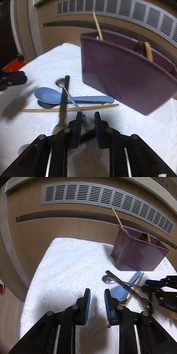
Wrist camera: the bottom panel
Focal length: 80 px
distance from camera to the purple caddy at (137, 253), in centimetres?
17.9 centimetres
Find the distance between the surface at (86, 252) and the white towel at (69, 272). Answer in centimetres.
9.5 centimetres
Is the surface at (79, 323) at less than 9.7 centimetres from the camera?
yes
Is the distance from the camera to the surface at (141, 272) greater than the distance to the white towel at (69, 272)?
yes
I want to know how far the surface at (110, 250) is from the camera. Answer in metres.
0.284 metres
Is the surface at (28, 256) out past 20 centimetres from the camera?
yes
